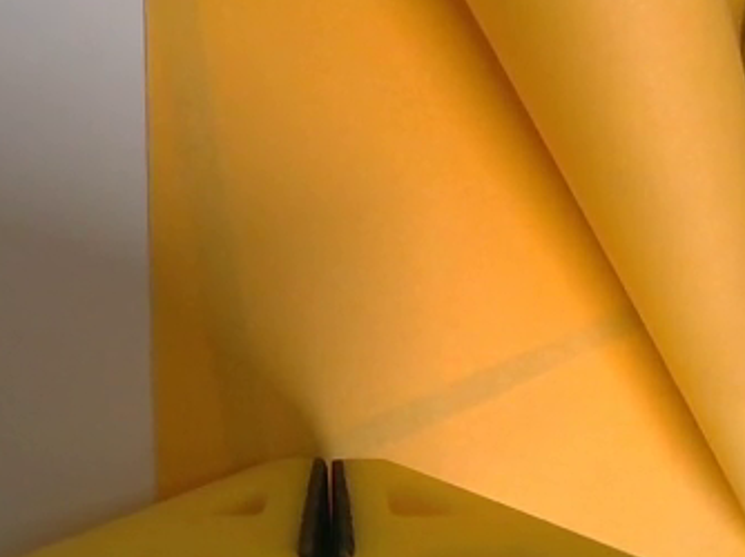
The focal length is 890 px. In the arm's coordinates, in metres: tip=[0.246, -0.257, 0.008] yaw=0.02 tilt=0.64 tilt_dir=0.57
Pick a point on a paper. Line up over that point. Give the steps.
Paper: pixel (453, 150)
Going straight down, the gripper lands at: (315, 488)
Gap right in the image ≈ 0.018 m
Gap up in the image ≈ 0.036 m
Image right, in the arm's axes = (cos(yaw), sin(yaw)) = (cos(0.02), sin(0.02)) = (1.000, 0.020)
Image up, in the arm's axes = (-sin(yaw), cos(yaw)) = (-0.020, 1.000)
Move = gap right · image right + gap up · image up = 0.018 · (1.000, 0.020) + 0.036 · (-0.020, 1.000) = (0.017, 0.036) m
Target = tip + move = (0.246, -0.257) + (0.017, 0.036) = (0.263, -0.221) m
Length of the move = √(0.017² + 0.036²) = 0.040 m
Already lined up (within 0.02 m)? 0.040 ≥ 0.02, so no
